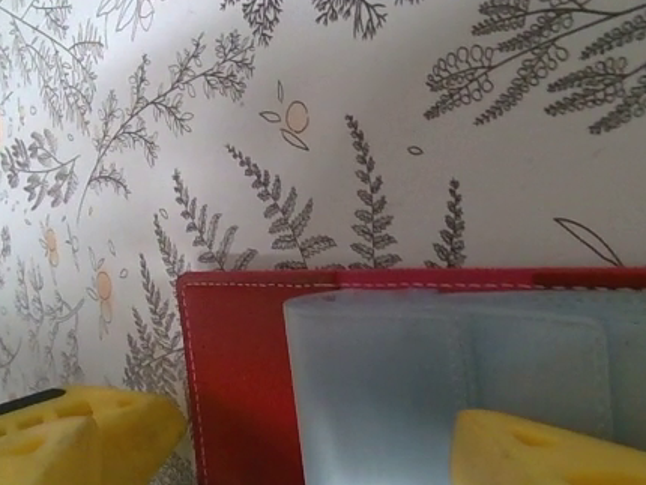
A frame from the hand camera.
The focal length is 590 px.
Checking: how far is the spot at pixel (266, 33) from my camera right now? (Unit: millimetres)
137 millimetres.
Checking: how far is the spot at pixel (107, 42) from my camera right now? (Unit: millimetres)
199 millimetres.
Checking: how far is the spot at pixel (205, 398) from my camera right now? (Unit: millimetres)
157 millimetres.
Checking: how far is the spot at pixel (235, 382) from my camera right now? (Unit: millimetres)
145 millimetres.
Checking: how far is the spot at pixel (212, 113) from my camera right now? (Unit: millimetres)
156 millimetres.
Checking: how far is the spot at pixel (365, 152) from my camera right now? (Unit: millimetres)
119 millimetres.
